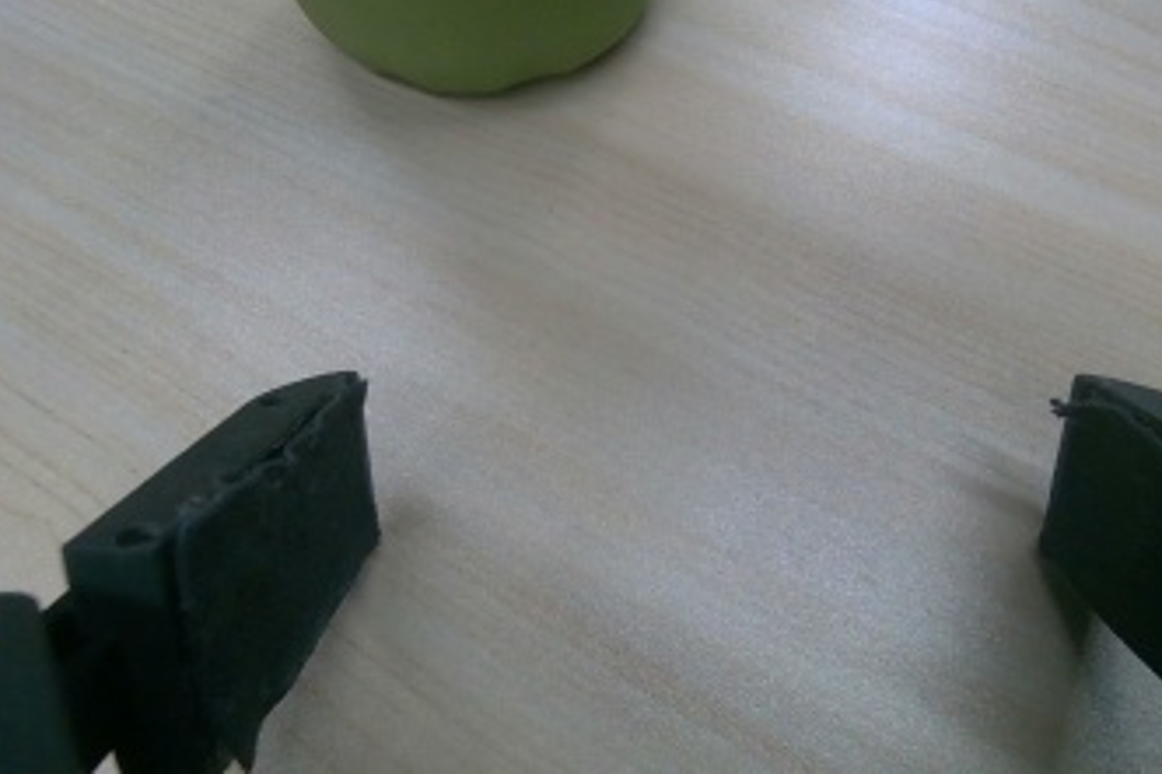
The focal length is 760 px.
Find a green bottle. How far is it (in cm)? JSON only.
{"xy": [474, 12], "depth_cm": 11.7}
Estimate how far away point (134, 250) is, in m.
0.123
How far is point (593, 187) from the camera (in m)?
0.129
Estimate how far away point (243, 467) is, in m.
0.064
